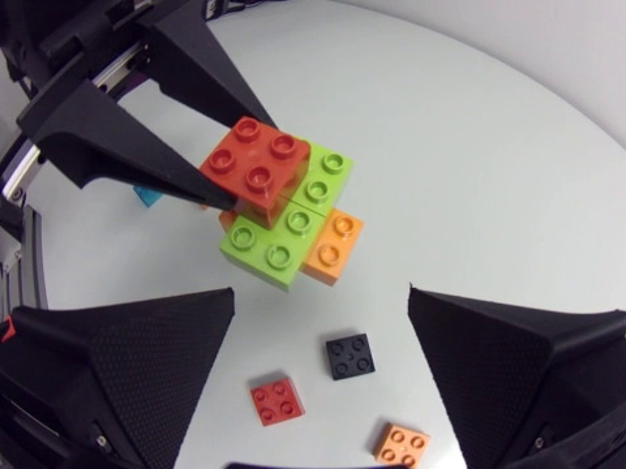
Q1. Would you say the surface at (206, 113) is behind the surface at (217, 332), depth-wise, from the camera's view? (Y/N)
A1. Y

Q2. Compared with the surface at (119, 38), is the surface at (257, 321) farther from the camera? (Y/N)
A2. Y

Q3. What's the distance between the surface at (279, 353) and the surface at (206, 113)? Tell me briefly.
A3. It's about 7 in.

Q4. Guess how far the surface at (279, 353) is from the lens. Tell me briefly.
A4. The surface at (279, 353) sits about 9 in away.

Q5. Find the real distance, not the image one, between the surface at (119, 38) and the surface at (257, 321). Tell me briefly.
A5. About 9 in apart.

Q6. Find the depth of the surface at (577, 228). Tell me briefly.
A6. Looks like 10 in.

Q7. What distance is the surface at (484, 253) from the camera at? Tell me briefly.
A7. Close to 10 in.

